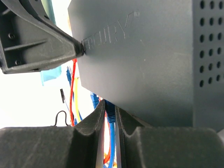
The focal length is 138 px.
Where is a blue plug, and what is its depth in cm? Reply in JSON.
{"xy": [110, 115], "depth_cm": 13.6}
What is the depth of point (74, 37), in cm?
17.2
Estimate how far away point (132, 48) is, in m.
0.074
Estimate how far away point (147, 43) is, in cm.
6.4
